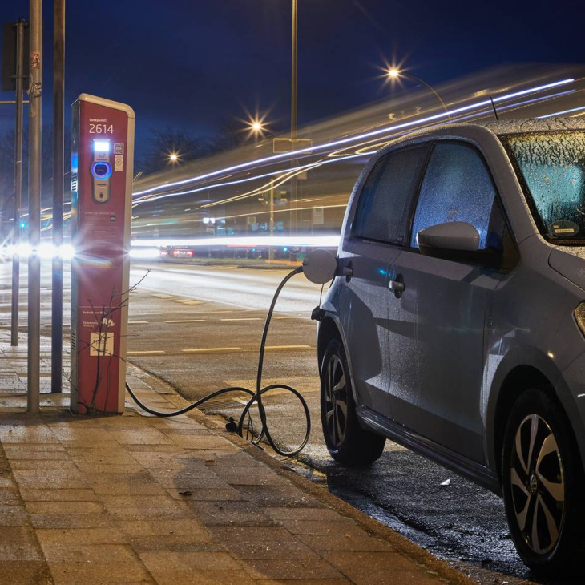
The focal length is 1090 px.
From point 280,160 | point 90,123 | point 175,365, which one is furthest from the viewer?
point 280,160

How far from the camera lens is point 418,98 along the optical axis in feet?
135

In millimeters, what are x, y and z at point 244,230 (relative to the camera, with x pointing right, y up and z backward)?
(-2462, 3154, -55156)

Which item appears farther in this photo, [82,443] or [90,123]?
[90,123]

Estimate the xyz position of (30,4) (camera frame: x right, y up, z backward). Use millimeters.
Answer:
(-1840, 2026, -7637)

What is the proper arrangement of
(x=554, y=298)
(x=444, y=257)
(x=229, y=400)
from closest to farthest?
1. (x=554, y=298)
2. (x=444, y=257)
3. (x=229, y=400)

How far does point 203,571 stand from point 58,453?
237 centimetres

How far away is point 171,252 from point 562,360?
191 ft

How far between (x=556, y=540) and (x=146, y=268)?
1684 inches

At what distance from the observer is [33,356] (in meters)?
7.52

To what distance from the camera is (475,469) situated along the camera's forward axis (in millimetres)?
4594

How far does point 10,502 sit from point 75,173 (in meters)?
3.33

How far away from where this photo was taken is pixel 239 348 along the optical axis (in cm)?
1294

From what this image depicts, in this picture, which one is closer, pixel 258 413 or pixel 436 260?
pixel 436 260

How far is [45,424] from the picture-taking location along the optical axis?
7.00 meters

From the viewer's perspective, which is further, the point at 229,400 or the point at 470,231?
the point at 229,400

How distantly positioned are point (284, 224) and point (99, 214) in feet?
136

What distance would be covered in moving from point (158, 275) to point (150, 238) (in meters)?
28.4

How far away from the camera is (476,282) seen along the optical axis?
4531 mm

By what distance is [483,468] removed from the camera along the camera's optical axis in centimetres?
453

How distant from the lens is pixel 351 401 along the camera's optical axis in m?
6.16

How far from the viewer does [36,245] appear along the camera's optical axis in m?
7.87

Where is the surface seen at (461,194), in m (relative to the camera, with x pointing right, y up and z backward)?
(0.78, 0.45, -5.00)
